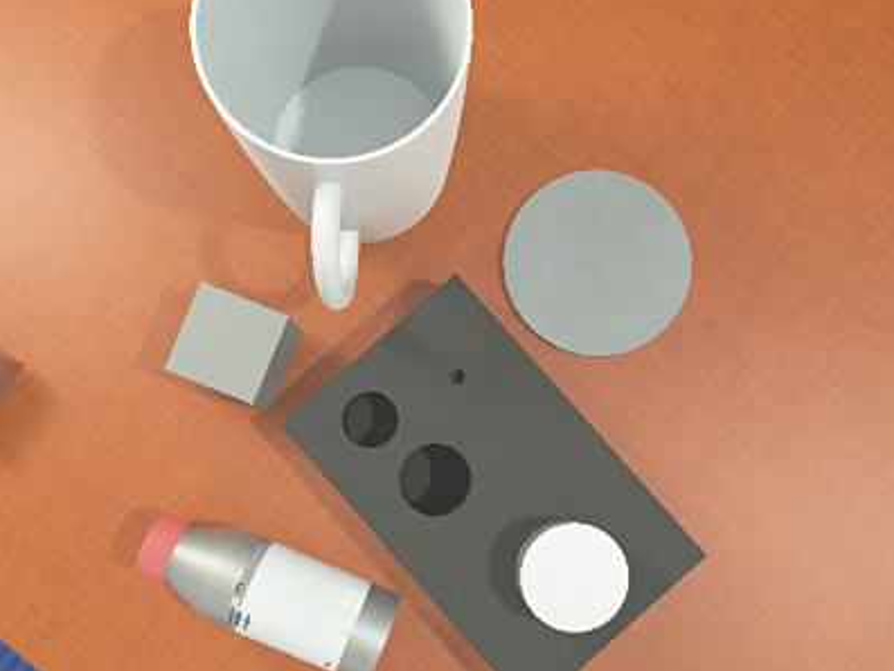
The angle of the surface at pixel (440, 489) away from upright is 90°.
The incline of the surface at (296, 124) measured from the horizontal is 0°.
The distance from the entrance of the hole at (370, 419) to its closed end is 0.021 m.
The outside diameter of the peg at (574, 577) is 0.044 m.
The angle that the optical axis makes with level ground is 81°.
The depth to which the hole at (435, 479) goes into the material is 0.030 m.
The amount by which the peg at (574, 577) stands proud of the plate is 0.021 m.
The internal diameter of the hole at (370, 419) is 0.025 m.
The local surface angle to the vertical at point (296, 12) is 3°.
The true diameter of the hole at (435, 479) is 0.032 m.
